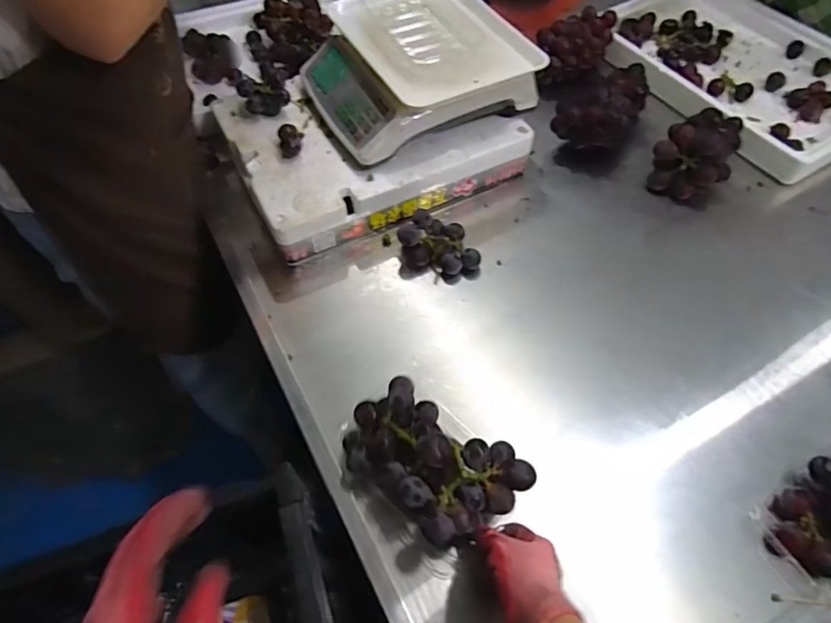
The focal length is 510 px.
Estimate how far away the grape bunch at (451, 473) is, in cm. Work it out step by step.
Edges: (361, 401), (501, 515)
Actual size ≈ 17.5 cm
Size in pixels = sqrt((501 - 361)^2 + (515 - 401)^2) = 181 px
Depth = focal length * actual size / size in pixels = 510 * 17.5 / 181 = 49.3 cm
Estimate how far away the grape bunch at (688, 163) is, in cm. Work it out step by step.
Edges: (709, 107), (678, 203)
Actual size ≈ 14.7 cm
Size in pixels = sqrt((709 - 678)^2 + (203 - 107)^2) = 101 px
Depth = focal length * actual size / size in pixels = 510 * 14.7 / 101 = 74.2 cm
